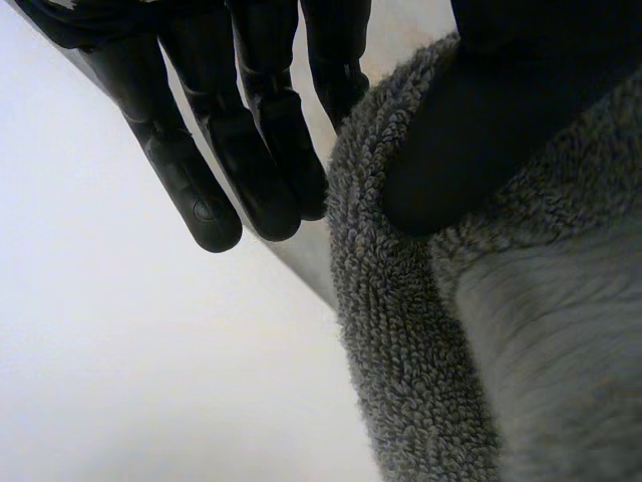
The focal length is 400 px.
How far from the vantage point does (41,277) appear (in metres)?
0.475

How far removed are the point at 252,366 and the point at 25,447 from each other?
11.42 inches

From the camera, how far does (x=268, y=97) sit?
5.25 inches

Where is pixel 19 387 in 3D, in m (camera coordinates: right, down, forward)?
(-0.369, 0.174, 0.476)

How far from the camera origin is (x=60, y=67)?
46.9cm

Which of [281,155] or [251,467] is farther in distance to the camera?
[251,467]

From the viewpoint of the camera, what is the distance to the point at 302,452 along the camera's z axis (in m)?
0.524

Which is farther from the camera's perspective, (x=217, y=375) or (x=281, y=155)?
(x=217, y=375)

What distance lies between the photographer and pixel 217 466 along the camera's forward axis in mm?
511

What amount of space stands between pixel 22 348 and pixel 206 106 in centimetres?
50.9

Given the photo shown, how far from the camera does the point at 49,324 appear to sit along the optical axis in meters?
0.478

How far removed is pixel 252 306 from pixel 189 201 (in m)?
0.401

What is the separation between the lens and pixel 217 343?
50.5 cm

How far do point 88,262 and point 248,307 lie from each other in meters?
0.203

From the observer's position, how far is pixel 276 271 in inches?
20.12

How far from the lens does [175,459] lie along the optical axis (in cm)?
50.4

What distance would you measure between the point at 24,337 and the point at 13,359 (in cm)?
3.0

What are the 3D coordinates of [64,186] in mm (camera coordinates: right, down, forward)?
(-313, -71, 475)

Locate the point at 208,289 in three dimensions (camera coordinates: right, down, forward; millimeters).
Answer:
(-145, 58, 501)

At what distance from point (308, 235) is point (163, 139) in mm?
404
